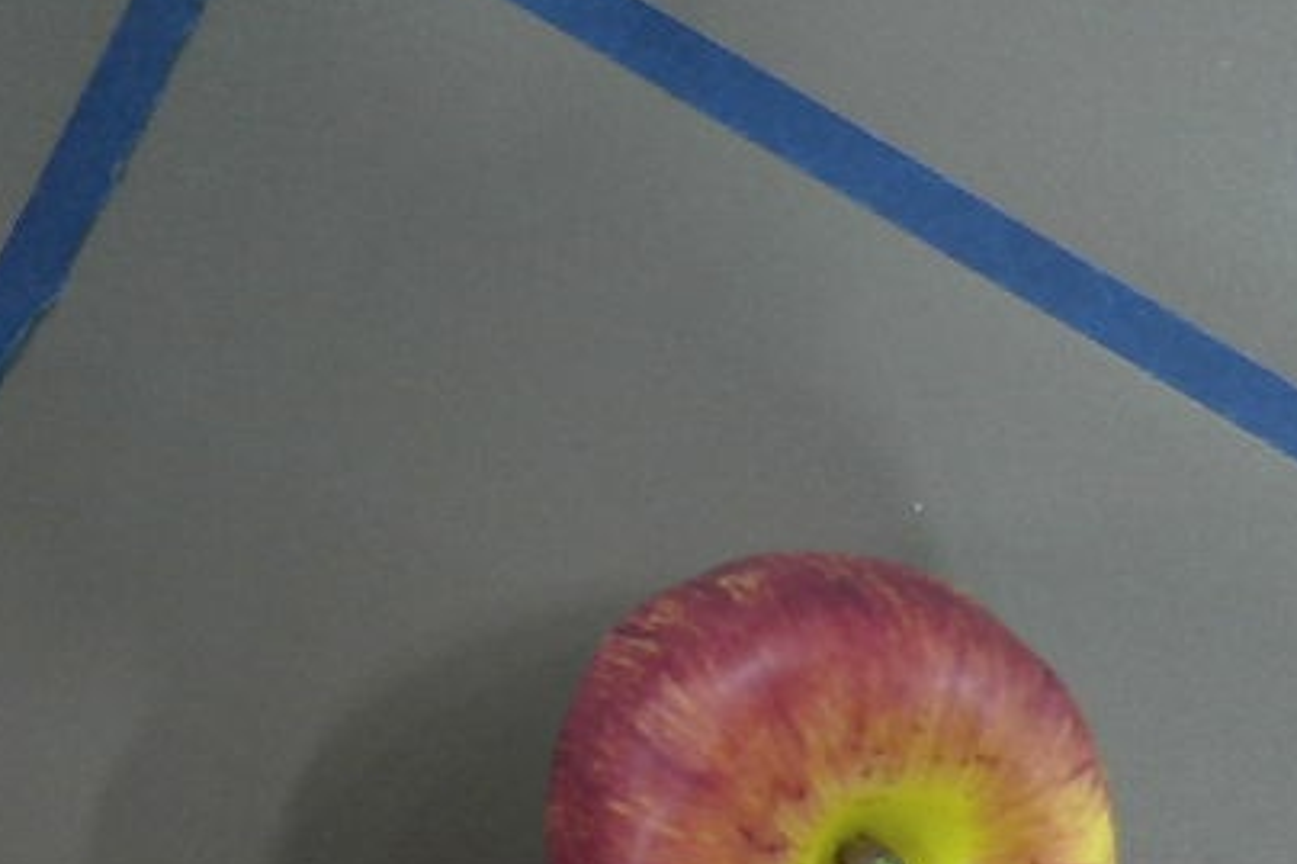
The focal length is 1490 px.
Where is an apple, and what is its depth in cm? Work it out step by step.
Pixel: (833, 833)
Opposite edges: (552, 764), (1115, 862)
Size in the image = √((1115 - 552)² + (862 - 764)²) = 571 px
True size ≈ 6.7 cm
Distance = focal length · true size / size in the image = 1490 · 6.7 / 571 = 17.5 cm
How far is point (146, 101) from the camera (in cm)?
20.8
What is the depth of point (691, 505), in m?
0.221
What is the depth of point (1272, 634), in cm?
23.2
